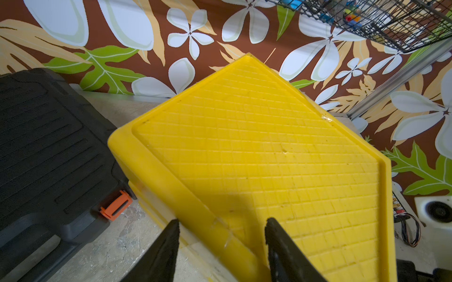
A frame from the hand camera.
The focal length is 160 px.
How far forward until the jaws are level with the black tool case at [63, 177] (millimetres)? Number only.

97

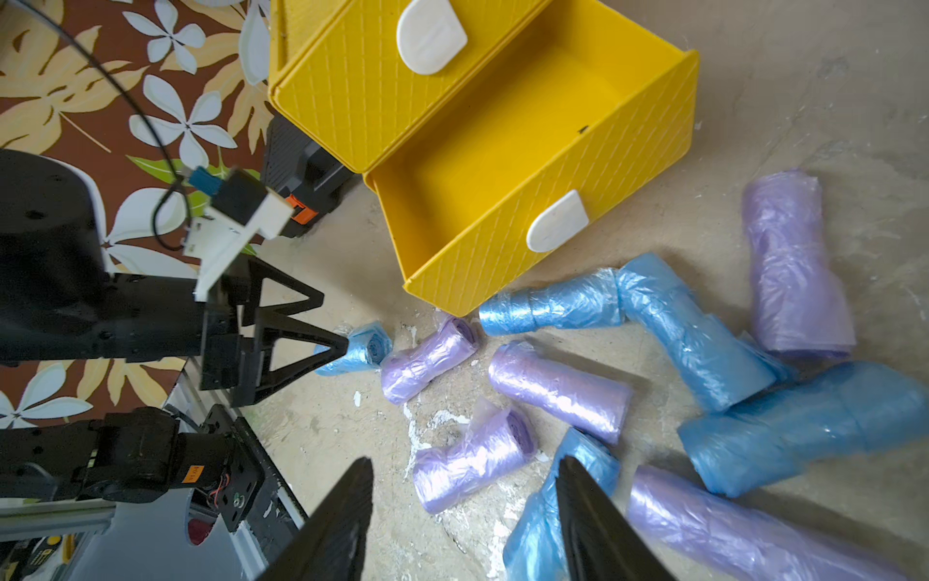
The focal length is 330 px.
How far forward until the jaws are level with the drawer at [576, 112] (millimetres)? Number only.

223

